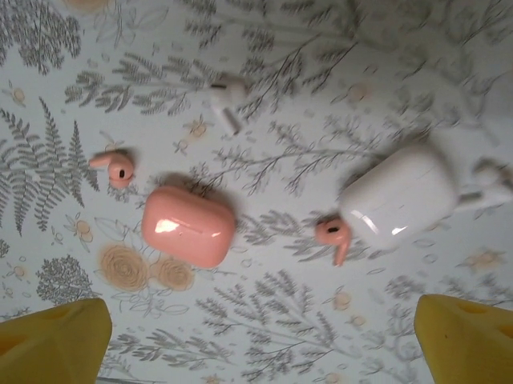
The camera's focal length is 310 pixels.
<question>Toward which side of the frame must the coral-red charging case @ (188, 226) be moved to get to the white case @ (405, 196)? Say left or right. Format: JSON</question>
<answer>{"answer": "right"}</answer>
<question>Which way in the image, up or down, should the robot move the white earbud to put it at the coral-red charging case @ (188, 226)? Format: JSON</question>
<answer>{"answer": "down"}</answer>
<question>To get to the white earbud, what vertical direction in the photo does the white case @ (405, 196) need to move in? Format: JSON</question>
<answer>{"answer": "up"}</answer>
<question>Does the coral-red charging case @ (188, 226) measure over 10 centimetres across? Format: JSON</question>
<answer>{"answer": false}</answer>
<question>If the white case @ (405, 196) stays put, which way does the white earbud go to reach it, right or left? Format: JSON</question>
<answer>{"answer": "right"}</answer>
